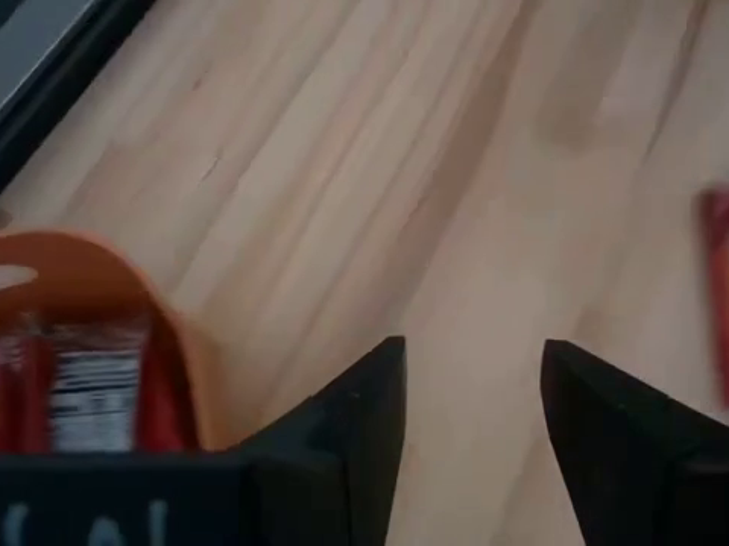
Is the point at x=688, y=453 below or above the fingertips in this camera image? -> below
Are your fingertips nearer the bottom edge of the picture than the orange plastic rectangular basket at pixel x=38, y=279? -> yes
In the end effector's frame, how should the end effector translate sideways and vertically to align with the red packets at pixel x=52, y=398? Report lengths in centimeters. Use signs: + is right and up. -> -19.6, -7.9
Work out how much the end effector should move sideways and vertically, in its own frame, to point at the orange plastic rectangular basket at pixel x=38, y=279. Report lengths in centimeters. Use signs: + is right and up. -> -20.6, -2.7
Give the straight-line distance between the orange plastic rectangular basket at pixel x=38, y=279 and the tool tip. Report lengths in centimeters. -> 24.3
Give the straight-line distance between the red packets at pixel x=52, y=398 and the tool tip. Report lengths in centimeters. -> 23.5
